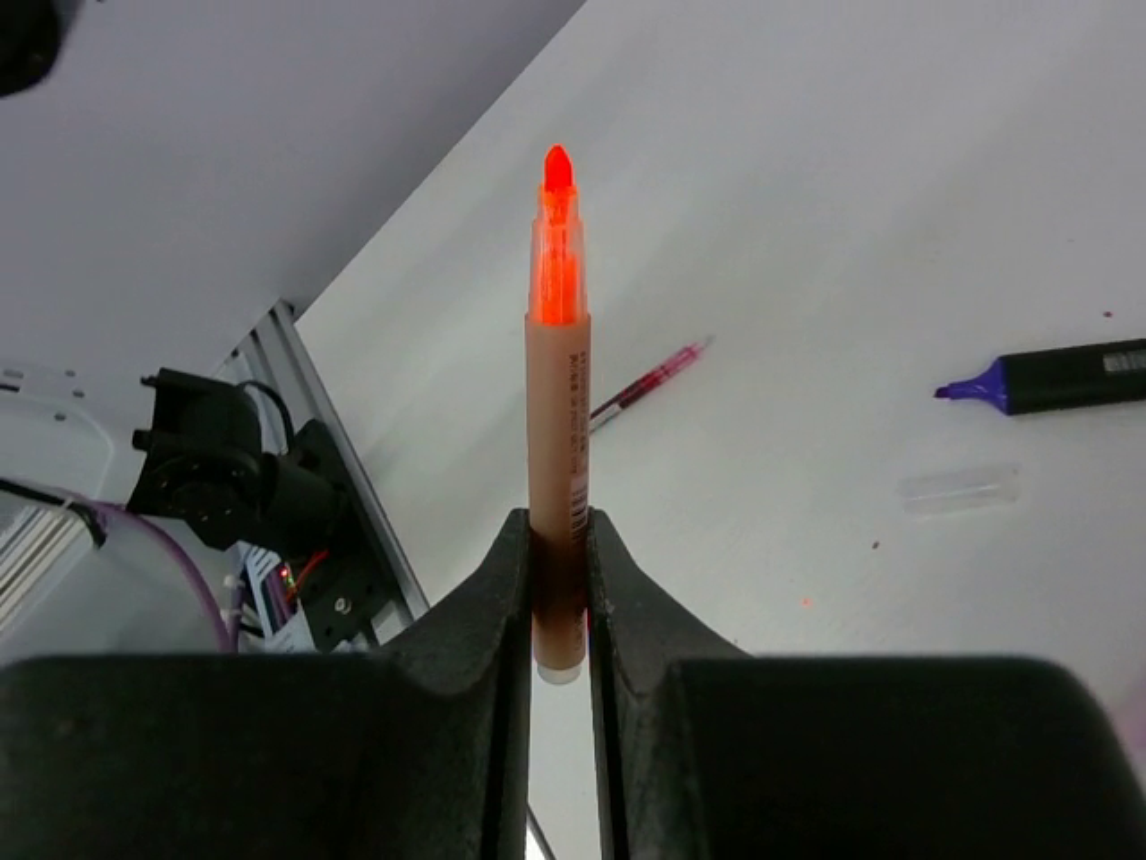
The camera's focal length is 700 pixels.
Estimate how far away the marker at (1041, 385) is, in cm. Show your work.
Actual size: about 2.5 cm
Edges: (1038, 352), (1045, 411)
Size in pixels = sqrt((1045 - 1038)^2 + (411 - 352)^2) = 59 px
Distance from the camera = focal length * actual size / size in pixels = 700 * 2.5 / 59 = 29.7 cm
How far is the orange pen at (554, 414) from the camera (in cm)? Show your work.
Actual size: about 1.0 cm
Edges: (527, 414), (588, 414)
Size in pixels = 588 - 527 = 61 px
Distance from the camera = focal length * actual size / size in pixels = 700 * 1.0 / 61 = 11.5 cm
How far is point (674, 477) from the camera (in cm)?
37.6
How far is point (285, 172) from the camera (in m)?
0.660
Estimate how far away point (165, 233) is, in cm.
63.9
